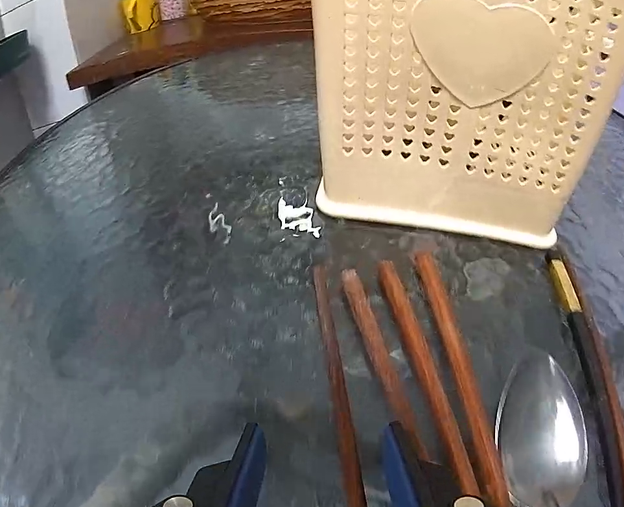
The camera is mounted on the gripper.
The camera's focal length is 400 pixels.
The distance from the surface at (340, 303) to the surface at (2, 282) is 20.3 cm.
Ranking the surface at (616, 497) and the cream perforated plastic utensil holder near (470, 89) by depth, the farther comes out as the cream perforated plastic utensil holder near (470, 89).
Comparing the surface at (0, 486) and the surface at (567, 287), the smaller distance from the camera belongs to the surface at (0, 486).
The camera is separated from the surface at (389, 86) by 15.5 cm.
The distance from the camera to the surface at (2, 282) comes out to 19.0 cm.
